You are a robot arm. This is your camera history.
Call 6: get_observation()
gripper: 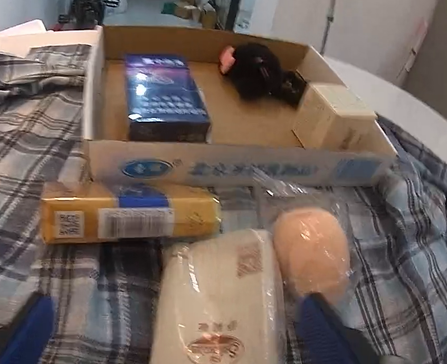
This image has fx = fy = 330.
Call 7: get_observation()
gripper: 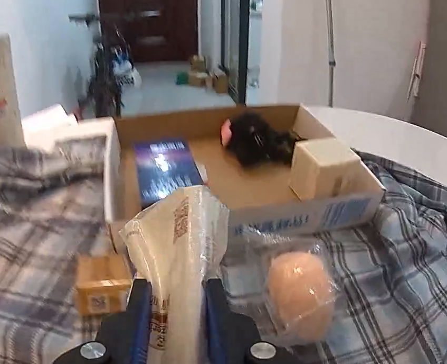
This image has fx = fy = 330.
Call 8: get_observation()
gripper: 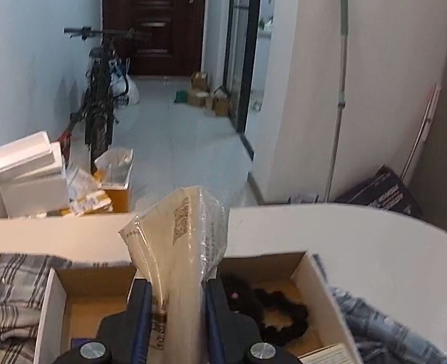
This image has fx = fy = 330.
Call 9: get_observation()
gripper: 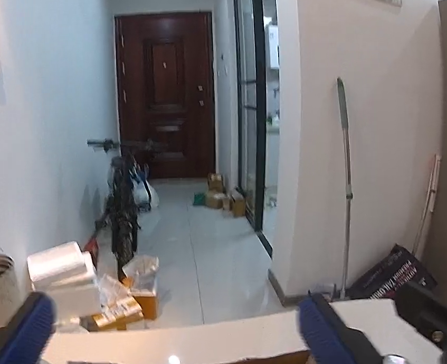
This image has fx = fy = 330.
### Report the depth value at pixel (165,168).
4.105m.

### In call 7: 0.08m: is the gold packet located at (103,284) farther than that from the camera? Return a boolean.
True

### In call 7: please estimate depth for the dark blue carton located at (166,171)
0.261m.

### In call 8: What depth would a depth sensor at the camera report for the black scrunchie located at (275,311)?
0.285m.

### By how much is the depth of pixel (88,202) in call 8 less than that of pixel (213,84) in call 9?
2.637m.

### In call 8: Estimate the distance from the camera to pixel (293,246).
0.395m.

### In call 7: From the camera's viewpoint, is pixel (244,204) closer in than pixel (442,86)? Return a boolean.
True

